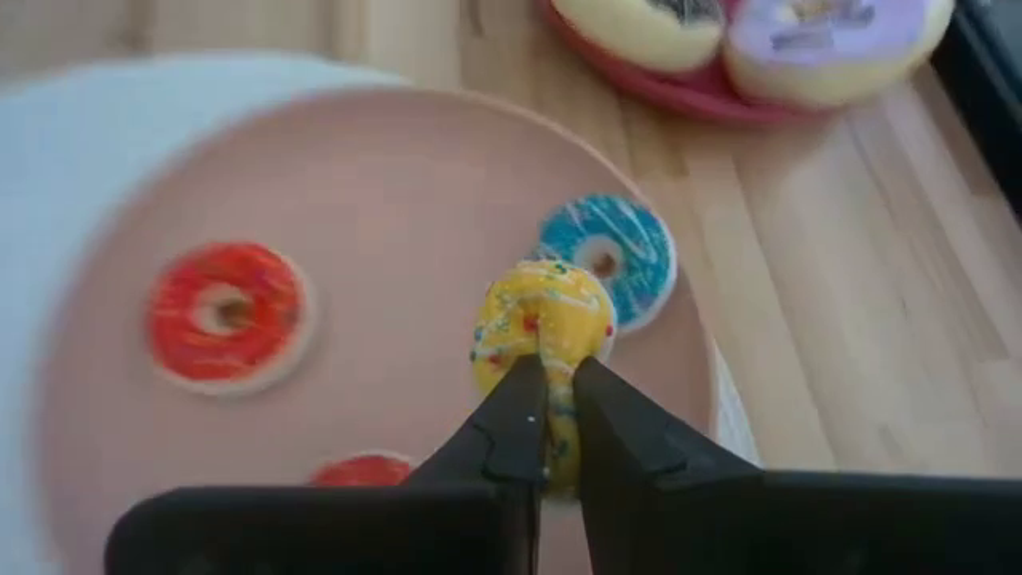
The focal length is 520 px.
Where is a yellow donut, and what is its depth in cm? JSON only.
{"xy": [548, 318], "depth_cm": 10.6}
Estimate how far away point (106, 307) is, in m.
0.154
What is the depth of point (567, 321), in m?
0.105
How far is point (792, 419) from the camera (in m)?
0.187
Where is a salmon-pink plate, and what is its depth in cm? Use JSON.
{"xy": [392, 184], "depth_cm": 19.4}
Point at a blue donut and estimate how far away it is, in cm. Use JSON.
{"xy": [604, 233], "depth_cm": 17.0}
